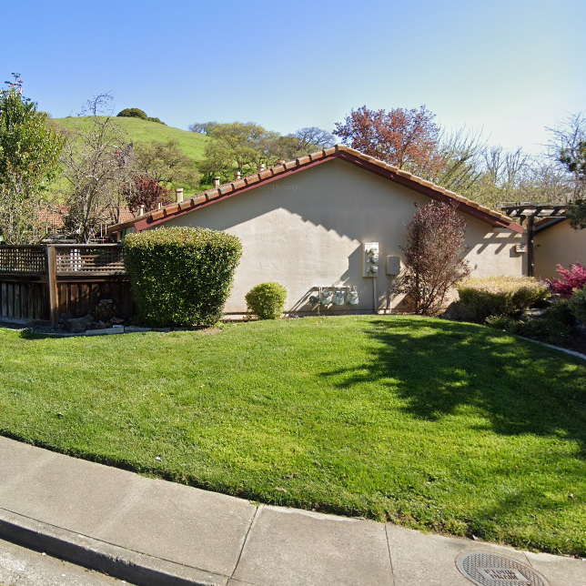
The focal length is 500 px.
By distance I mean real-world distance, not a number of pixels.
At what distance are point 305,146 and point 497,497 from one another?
5185 centimetres

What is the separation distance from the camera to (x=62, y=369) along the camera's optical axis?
702 cm

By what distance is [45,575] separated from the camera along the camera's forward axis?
11.4ft

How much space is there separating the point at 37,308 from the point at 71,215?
22.7 feet

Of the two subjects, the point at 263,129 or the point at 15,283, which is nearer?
the point at 15,283

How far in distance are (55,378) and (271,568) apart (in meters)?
4.57

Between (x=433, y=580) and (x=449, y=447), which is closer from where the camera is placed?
(x=433, y=580)

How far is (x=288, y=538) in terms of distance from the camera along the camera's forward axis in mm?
3670

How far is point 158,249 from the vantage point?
8.99 metres

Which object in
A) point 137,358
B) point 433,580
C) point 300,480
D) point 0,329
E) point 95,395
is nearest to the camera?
point 433,580

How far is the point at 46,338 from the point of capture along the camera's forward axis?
9078mm

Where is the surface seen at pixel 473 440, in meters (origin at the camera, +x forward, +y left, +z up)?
(4.98, -1.79, -1.47)

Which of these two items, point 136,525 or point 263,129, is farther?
point 263,129

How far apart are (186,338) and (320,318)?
2793mm

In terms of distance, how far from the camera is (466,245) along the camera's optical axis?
12.8m

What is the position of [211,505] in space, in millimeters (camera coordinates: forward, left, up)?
(4070, 660, -1722)

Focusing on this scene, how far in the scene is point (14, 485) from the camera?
4.36m

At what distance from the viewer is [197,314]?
9.24 meters

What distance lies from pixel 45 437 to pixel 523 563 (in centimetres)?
450

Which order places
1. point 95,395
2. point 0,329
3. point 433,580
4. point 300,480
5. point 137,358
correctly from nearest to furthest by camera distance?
point 433,580, point 300,480, point 95,395, point 137,358, point 0,329

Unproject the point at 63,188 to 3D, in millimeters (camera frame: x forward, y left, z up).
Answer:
(20188, 9238, 4189)

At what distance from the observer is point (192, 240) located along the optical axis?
9023 millimetres

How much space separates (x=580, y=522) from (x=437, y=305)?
850 cm
